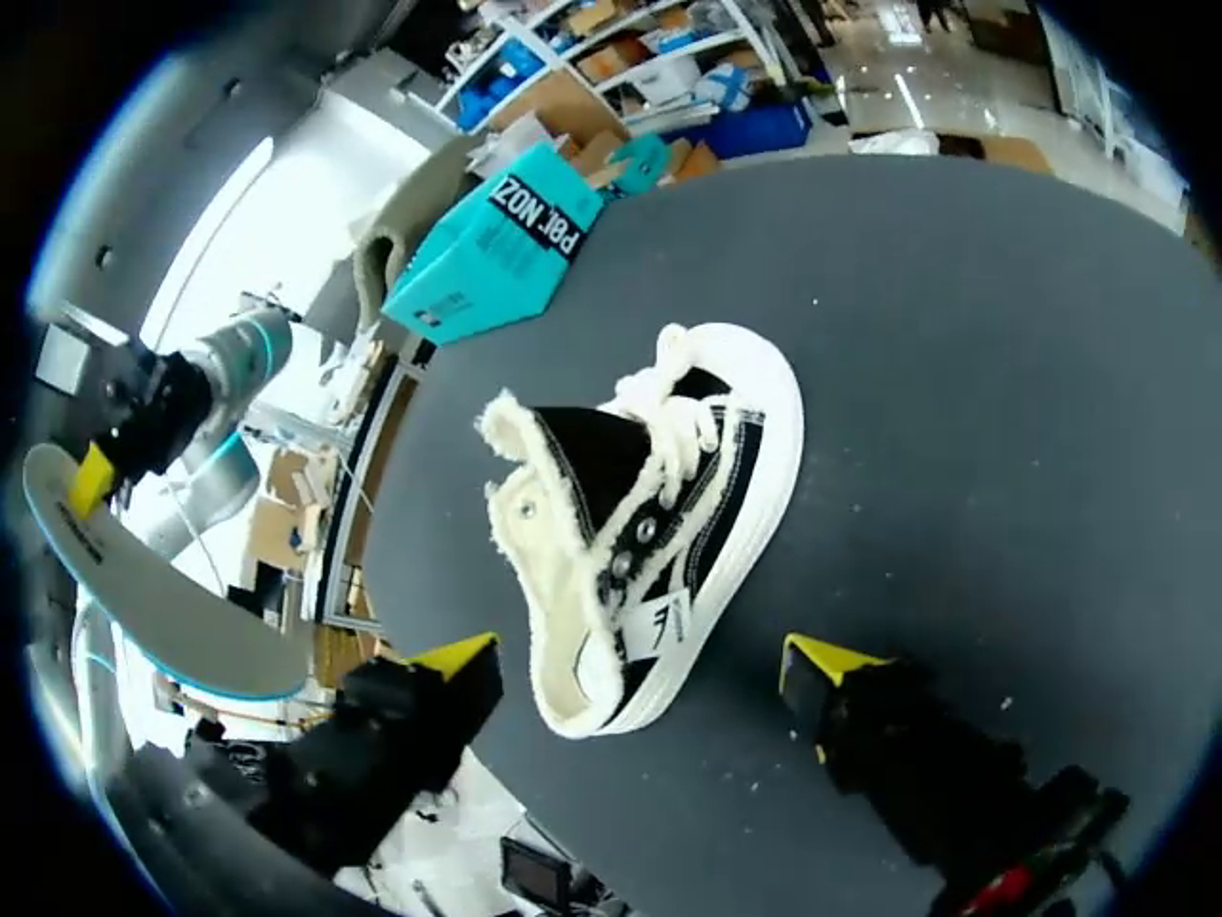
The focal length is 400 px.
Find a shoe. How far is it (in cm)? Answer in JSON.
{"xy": [638, 511], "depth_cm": 15.9}
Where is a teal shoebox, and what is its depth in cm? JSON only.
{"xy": [489, 266], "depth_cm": 38.2}
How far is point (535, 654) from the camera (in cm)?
22.1
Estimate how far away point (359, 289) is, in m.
1.506
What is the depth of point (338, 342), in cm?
220.1
